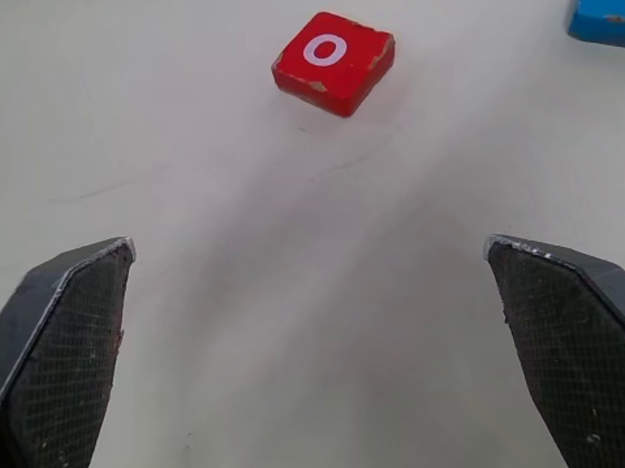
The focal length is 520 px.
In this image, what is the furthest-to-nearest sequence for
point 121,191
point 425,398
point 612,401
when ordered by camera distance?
point 121,191 > point 425,398 > point 612,401

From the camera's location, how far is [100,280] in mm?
83

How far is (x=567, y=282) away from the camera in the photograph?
0.260 ft

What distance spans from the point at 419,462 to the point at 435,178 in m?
0.075

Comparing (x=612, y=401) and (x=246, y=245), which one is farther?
(x=246, y=245)

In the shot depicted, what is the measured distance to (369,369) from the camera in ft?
0.415

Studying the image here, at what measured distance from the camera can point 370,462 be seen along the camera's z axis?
116 millimetres

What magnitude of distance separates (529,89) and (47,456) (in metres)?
0.153

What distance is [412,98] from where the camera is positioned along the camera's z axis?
0.531 feet

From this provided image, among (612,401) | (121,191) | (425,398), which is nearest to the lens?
(612,401)

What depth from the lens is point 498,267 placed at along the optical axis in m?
0.101

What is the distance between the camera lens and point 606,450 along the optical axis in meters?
0.071

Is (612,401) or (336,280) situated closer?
(612,401)

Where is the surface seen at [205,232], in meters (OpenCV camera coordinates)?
(-0.032, -0.001, 0.152)

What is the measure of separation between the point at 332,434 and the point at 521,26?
0.449 feet

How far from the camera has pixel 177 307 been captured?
0.142 m

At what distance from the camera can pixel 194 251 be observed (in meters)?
0.149

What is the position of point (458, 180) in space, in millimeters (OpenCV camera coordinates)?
(41, -15, 147)

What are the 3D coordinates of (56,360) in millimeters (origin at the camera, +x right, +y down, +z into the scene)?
(-33, 17, 65)

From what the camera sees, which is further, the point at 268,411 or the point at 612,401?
the point at 268,411

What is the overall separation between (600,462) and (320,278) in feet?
0.261

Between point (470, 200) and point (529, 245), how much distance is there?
0.052 meters
